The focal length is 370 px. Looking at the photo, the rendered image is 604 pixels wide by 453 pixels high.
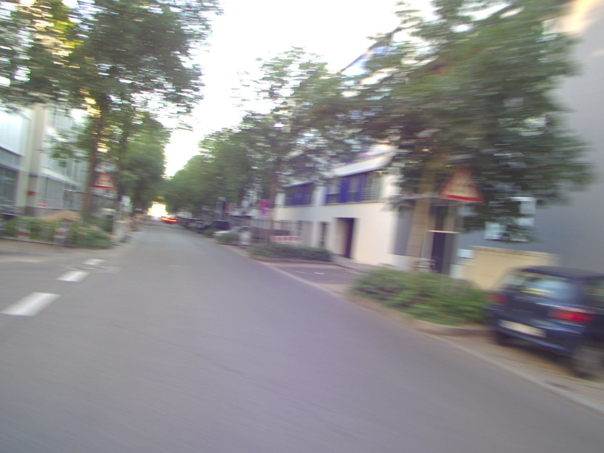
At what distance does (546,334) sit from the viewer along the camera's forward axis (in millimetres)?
5588

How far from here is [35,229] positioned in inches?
551

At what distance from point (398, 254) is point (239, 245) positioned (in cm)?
1270

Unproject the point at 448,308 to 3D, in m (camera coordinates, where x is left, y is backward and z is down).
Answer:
(-2.95, -7.49, 1.59)

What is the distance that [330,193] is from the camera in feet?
88.9

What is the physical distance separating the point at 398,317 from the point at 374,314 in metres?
0.73

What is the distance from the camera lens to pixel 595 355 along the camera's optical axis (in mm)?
5461

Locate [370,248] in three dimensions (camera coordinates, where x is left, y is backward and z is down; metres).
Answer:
(-3.92, -21.38, 1.21)

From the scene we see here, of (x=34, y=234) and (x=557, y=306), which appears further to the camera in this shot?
(x=34, y=234)

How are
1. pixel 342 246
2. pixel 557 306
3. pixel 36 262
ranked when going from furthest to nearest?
pixel 342 246 → pixel 36 262 → pixel 557 306

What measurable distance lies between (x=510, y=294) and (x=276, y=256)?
1417cm

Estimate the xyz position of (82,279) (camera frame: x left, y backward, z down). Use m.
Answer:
(4.79, -8.07, 1.12)

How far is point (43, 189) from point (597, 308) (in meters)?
35.7

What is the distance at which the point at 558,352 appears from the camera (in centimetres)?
546

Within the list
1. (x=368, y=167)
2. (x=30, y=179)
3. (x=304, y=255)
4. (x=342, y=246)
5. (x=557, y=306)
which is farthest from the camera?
(x=30, y=179)

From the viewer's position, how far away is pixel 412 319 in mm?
7600

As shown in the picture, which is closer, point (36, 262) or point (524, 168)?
point (524, 168)

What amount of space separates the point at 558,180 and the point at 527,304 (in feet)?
9.09

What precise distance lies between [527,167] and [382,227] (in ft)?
43.0

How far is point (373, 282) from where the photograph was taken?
902 cm

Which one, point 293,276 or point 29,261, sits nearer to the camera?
point 29,261

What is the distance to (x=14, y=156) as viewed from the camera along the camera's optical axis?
78.4 ft

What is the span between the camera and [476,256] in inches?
410
